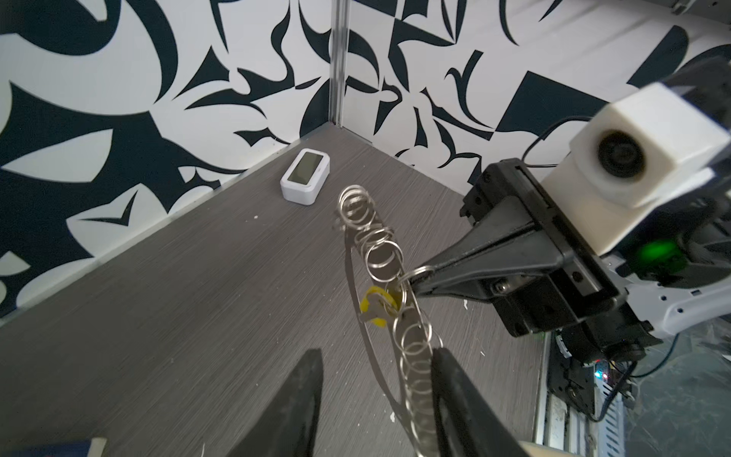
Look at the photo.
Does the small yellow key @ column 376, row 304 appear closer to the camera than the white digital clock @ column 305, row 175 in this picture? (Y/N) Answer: Y
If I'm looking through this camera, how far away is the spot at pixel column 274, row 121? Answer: I'd say 26.1 inches.
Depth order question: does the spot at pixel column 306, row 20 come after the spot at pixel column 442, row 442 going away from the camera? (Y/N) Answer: Y
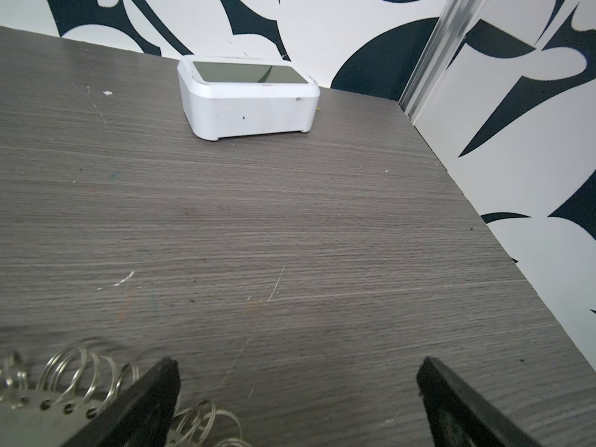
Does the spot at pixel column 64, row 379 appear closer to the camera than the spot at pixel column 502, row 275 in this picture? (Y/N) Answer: Y
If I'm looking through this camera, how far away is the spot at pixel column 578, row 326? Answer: I'd say 9.7 inches.
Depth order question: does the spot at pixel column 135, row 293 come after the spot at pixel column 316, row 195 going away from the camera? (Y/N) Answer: N
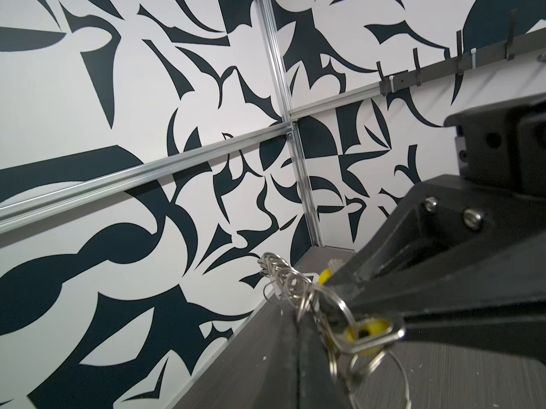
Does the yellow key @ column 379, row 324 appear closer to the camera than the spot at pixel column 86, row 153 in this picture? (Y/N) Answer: Y
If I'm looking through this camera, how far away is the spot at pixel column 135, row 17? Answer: I'd say 17.6 inches.
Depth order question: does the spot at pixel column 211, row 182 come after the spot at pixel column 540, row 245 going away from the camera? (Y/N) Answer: Y
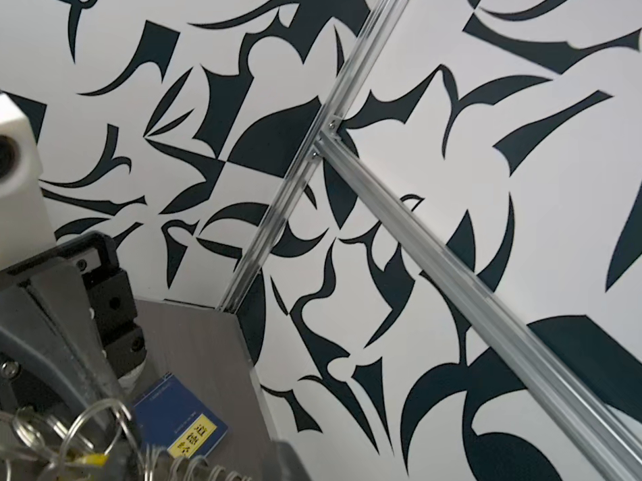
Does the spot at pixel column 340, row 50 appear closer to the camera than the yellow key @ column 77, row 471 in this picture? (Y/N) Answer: N
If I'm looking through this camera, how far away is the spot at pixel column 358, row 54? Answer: I'd say 31.7 inches.
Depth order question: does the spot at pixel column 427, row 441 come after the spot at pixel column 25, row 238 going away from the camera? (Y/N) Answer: Y
